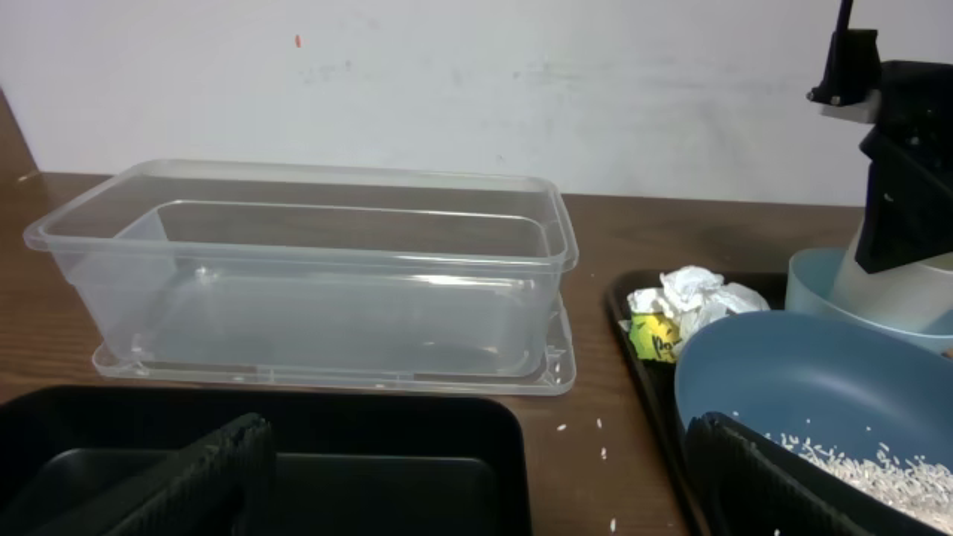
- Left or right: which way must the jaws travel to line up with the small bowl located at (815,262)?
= right
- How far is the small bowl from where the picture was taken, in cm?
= 39.2
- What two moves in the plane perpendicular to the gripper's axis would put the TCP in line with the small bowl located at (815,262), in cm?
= 27.4 right; 9.6 down
